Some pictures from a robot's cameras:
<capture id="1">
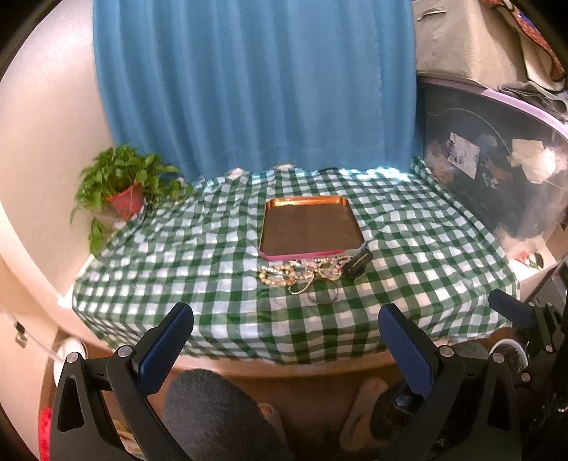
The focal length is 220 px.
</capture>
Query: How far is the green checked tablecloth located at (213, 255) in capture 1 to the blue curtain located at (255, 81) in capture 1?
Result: approx. 0.602 m
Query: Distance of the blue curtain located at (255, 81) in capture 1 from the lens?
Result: approx. 0.612 m
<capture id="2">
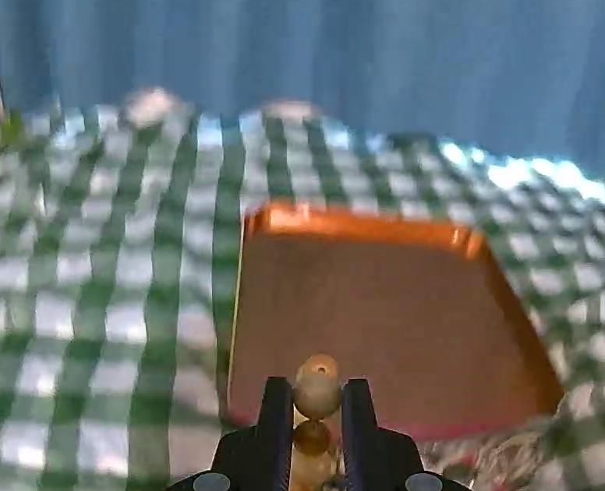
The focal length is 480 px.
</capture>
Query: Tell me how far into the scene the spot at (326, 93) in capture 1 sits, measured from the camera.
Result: approx. 0.615 m
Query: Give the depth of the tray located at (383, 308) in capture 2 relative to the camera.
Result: approx. 0.404 m
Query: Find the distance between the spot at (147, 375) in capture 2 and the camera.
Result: approx. 0.311 m
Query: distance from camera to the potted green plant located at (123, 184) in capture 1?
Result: approx. 0.612 m
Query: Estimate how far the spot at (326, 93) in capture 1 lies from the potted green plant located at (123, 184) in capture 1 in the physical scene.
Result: approx. 0.786 m
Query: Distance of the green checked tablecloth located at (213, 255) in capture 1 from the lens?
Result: approx. 0.532 m
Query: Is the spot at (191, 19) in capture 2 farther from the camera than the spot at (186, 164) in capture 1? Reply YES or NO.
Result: NO
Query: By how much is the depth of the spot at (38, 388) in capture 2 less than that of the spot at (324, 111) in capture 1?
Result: 0.372 m
